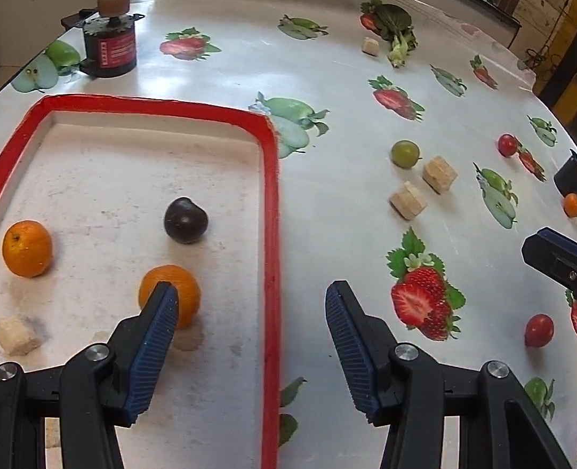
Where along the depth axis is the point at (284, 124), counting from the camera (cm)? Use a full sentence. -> The camera is separated from the point at (284, 124) by 29.3 cm.
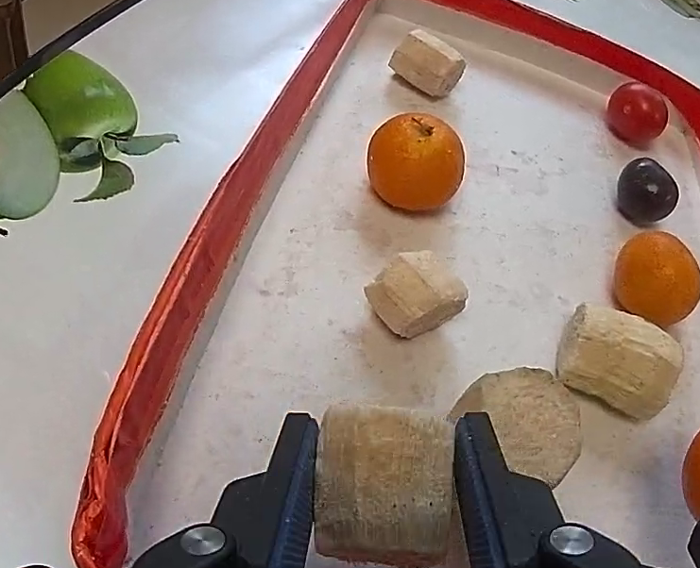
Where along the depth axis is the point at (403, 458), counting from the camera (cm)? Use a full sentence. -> The camera is separated from the point at (403, 458) by 10.9 cm.
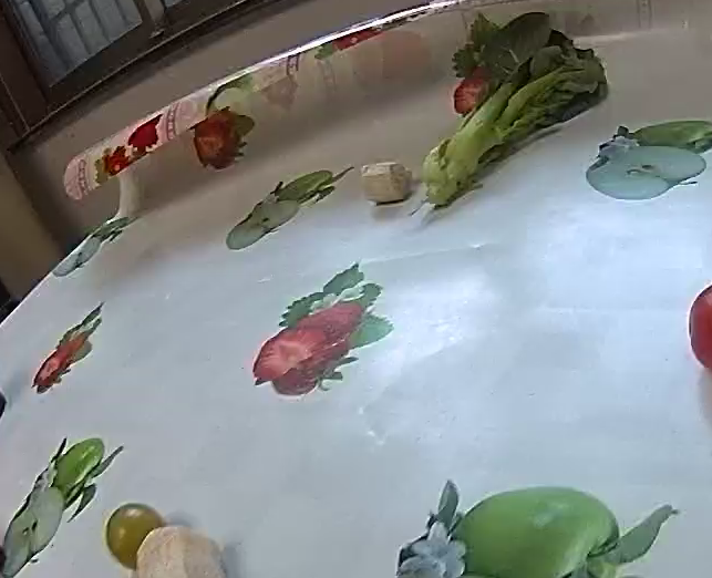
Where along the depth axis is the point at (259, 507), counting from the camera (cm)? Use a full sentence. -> The camera is separated from the point at (259, 507) by 24.4 cm.
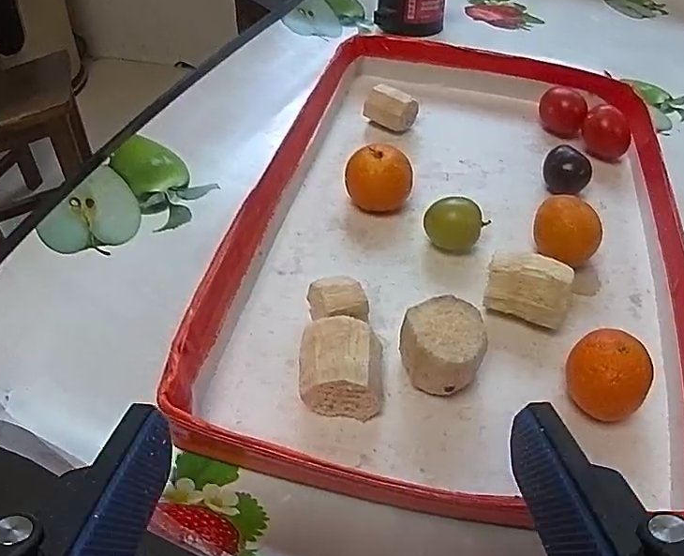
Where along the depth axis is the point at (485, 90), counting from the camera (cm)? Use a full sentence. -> The camera is separated from the point at (485, 90) by 37.4 cm.
